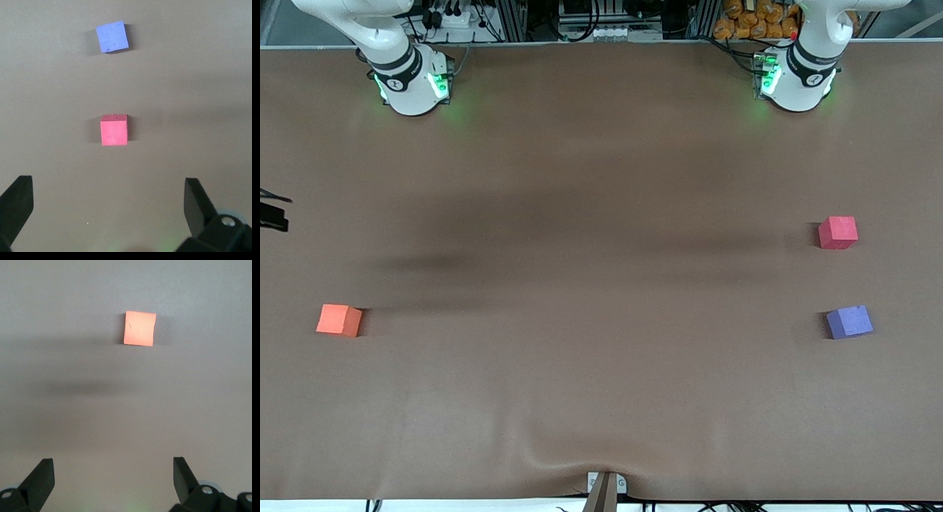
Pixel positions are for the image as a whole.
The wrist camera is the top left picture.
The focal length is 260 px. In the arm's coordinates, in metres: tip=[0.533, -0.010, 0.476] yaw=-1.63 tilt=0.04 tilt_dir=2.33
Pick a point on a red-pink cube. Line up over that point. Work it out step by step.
Red-pink cube: at (113, 130)
Going straight down, the gripper lands at: (127, 97)
Error right in the picture ≈ -0.030 m
Error up in the picture ≈ -0.071 m
Picture right, in the arm's axes = (cos(yaw), sin(yaw)) = (cos(-1.63), sin(-1.63)) = (-0.059, -0.998)
Picture up, in the arm's axes = (-sin(yaw), cos(yaw)) = (0.998, -0.059)
Move = error right × picture right + error up × picture up = -0.030 × (-0.059, -0.998) + (-0.071) × (0.998, -0.059) = (-0.069, 0.034) m
New position = tip + move = (0.533, -0.010) + (-0.069, 0.034) = (0.464, 0.024) m
Length of the move = √((-0.069)² + 0.034²) = 0.077 m
Lined up to begin with (within 0.02 m)? 0.077 ≥ 0.02, so no
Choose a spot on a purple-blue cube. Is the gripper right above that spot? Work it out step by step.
Purple-blue cube: at (112, 37)
Going straight down, the gripper lands at: (127, 97)
Error right in the picture ≈ -0.026 m
Error up in the picture ≈ 0.140 m
Picture right, in the arm's axes = (cos(yaw), sin(yaw)) = (cos(-1.63), sin(-1.63)) = (-0.059, -0.998)
Picture up, in the arm's axes = (-sin(yaw), cos(yaw)) = (0.998, -0.059)
Move = error right × picture right + error up × picture up = -0.026 × (-0.059, -0.998) + 0.140 × (0.998, -0.059) = (0.141, 0.018) m
New position = tip + move = (0.533, -0.010) + (0.141, 0.018) = (0.674, 0.008) m
Length of the move = √(0.141² + 0.018²) = 0.142 m
Lined up (within 0.02 m)? 0.142 ≥ 0.02, so no
